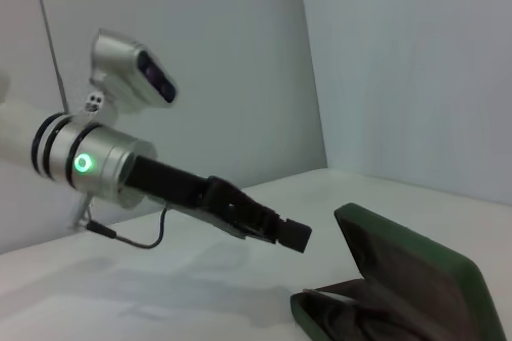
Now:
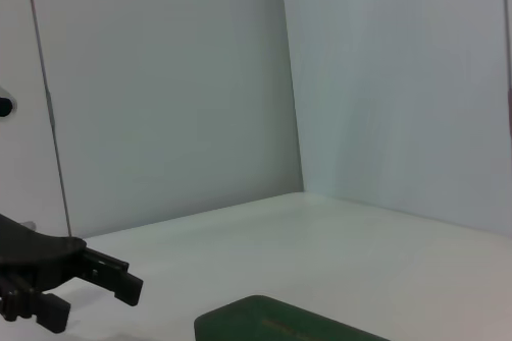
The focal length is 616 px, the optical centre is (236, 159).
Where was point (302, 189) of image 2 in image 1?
[326, 166]
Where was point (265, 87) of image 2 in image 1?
[284, 62]
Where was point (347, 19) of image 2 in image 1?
out of view
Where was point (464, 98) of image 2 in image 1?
[491, 69]
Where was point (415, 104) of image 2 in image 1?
[439, 76]
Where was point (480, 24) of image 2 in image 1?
out of view
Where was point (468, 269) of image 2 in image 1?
[497, 250]
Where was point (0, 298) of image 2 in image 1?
moved
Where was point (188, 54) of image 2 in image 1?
[202, 34]
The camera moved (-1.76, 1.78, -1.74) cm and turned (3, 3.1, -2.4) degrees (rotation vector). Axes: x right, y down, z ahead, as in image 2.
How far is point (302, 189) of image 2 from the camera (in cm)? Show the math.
Match in image 1: (326, 166)
Lens distortion: small
With the camera's turn undone = (326, 166) rotated by (-3, -3.1, 2.4) degrees = (291, 201)
Parallax in y = 201 − 189 = 12 px
Pixels from centre = 201 − 159 = 42 px
Depth = (focal length × move down − pixels from centre × move ahead) ÷ parallax = (616 × 1.78 − 42 × (-1.74)) ÷ 12 = (1096.48 − (-73.08)) ÷ 12 = 1169.56 ÷ 12 = 97.5 cm
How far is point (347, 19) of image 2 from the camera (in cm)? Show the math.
Match in image 1: out of view, so can't triangulate
Depth by eye ≈ 80.1 cm
